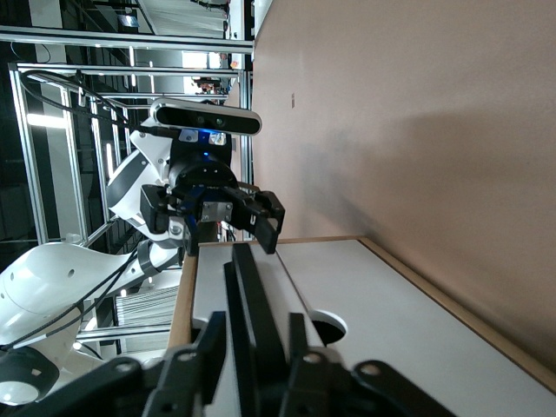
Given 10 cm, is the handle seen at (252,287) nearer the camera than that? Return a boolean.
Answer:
False
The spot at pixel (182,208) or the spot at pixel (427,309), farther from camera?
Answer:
The spot at pixel (182,208).
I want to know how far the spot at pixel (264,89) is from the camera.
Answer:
~106.1 cm.
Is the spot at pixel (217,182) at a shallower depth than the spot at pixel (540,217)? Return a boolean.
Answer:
False
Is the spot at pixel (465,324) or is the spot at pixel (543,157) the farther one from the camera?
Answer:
The spot at pixel (465,324).
